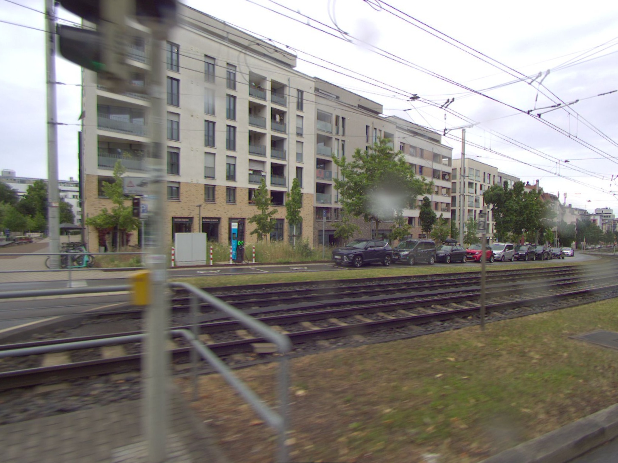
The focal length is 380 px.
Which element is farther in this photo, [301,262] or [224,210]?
[224,210]

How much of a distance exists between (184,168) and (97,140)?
6.91m

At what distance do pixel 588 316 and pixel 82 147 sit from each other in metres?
37.9

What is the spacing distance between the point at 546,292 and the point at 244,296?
30.9 ft

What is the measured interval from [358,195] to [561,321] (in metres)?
20.2

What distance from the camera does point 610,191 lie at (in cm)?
2942

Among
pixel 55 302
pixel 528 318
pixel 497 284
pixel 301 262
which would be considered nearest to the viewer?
pixel 528 318

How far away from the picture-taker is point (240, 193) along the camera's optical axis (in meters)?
38.7

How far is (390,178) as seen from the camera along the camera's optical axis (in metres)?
27.0

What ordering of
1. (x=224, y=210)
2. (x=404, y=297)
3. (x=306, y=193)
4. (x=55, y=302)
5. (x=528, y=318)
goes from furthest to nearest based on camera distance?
(x=306, y=193)
(x=224, y=210)
(x=404, y=297)
(x=55, y=302)
(x=528, y=318)

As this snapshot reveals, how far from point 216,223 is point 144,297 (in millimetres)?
30627

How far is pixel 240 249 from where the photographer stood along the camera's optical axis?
2086 cm

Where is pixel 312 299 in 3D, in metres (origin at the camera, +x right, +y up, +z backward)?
(0.10, -1.65, -9.55)

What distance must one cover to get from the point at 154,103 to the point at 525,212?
52.9 m

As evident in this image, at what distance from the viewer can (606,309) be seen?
7607mm

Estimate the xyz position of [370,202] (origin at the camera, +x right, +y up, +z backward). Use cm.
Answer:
(438, 198, -2701)

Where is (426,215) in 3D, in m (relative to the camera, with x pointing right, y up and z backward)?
(10.28, 1.35, -32.97)

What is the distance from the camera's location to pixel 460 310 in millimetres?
7806

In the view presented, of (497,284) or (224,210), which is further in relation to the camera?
(224,210)

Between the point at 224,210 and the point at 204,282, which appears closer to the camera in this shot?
the point at 204,282

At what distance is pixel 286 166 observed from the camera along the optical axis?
142 feet

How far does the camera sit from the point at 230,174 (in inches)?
1495

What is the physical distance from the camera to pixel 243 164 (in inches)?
1531
